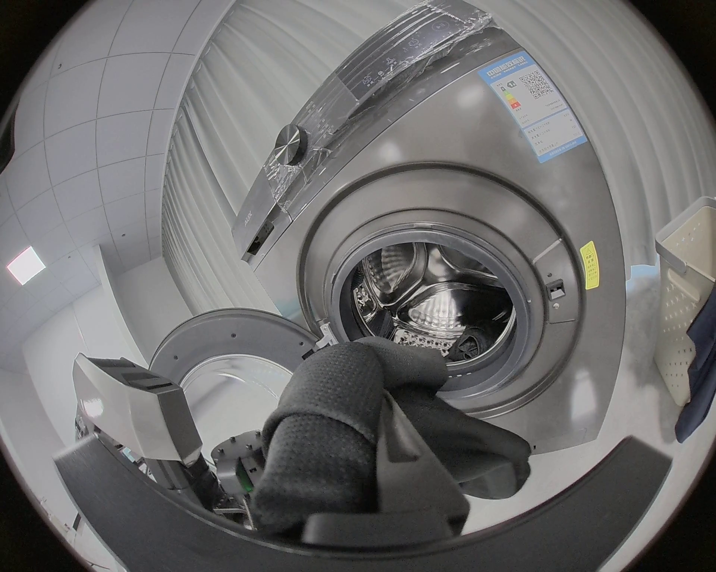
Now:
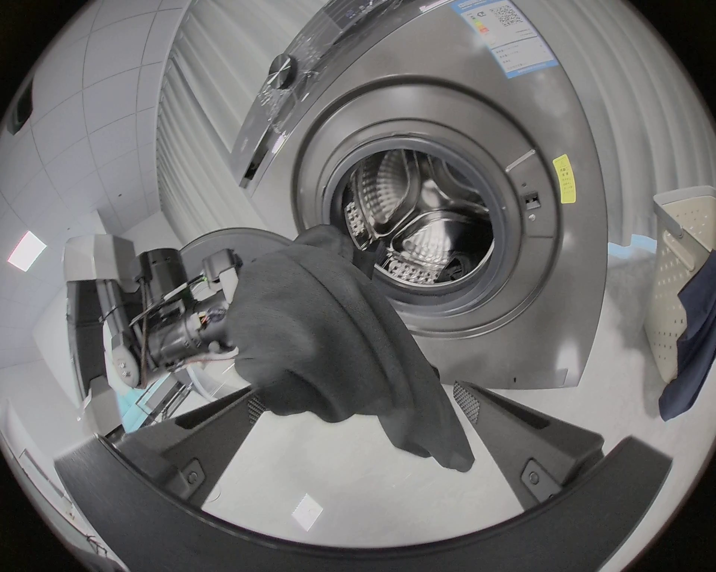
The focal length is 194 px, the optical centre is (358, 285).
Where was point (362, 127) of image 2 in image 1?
[376, 215]
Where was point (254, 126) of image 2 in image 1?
[259, 199]
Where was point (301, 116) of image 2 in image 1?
[310, 199]
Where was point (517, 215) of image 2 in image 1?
[541, 304]
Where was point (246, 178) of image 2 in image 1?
[249, 252]
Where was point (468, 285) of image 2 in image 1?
[486, 366]
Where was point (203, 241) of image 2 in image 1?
[203, 321]
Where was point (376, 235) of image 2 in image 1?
[381, 304]
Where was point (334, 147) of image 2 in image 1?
[345, 234]
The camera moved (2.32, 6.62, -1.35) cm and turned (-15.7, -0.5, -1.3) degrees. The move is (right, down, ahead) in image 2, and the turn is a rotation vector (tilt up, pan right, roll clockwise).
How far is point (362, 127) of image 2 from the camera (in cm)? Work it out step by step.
In image 1: (376, 215)
Lens distortion: too large to triangulate
Estimated depth ~ 21.9 cm
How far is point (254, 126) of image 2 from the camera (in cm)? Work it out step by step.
In image 1: (259, 199)
Lens distortion: too large to triangulate
Estimated depth ~ 27.2 cm
